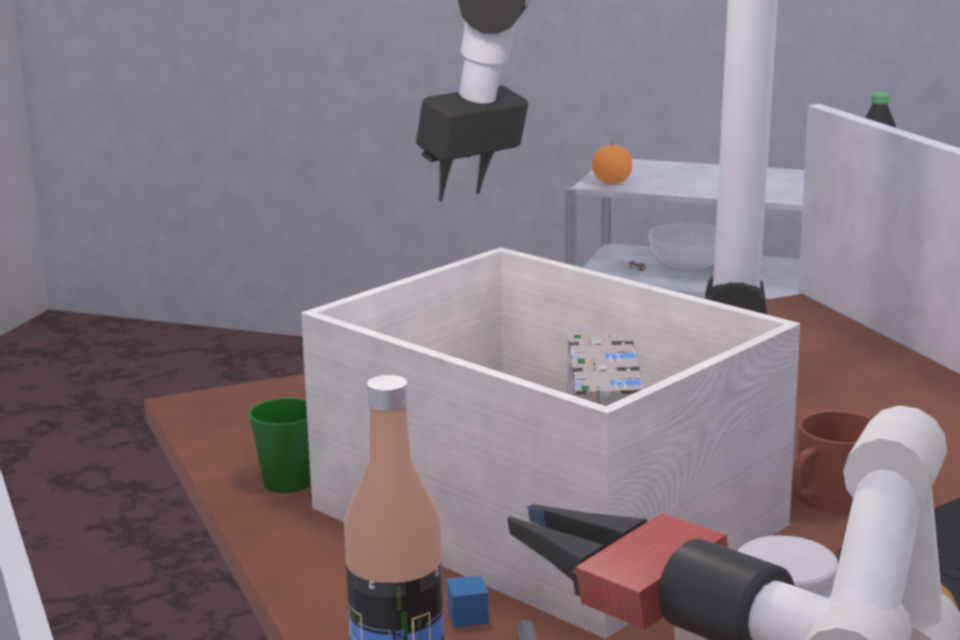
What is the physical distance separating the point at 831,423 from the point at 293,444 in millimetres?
579

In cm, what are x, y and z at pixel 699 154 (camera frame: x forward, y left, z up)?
(396.3, -55.1, 41.5)

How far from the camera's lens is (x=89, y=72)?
14.671 ft

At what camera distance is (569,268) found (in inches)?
68.26

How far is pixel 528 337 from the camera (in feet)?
5.922

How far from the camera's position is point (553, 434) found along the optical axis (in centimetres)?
140.1

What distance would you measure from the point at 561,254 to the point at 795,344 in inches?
103.45

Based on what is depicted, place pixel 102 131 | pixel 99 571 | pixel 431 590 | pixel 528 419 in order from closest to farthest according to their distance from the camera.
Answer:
pixel 431 590 < pixel 528 419 < pixel 99 571 < pixel 102 131

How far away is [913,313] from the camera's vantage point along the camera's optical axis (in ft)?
6.844

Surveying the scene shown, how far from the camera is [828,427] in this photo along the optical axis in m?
1.706

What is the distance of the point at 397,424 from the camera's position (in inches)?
47.32

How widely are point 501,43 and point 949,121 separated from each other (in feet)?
7.335

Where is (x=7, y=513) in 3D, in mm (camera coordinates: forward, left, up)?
(1245, 373, -153)

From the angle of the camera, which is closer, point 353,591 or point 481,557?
point 353,591

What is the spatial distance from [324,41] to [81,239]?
1.025 meters

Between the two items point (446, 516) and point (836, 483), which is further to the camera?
point (836, 483)

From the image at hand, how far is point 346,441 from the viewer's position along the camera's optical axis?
5.286 feet
